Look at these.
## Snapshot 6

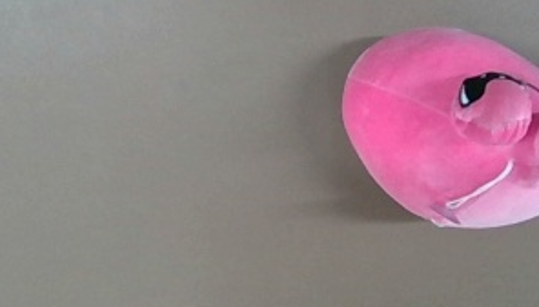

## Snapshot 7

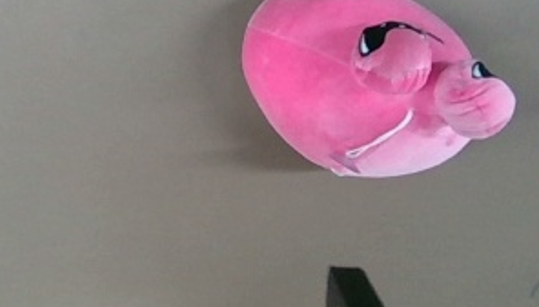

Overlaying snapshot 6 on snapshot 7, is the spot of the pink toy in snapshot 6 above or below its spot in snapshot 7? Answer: below
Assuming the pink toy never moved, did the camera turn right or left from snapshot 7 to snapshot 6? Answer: left
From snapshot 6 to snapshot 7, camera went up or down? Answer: down
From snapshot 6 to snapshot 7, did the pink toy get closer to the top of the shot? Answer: yes
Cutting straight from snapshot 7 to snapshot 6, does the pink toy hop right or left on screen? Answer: right
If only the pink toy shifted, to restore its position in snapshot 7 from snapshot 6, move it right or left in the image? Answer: left
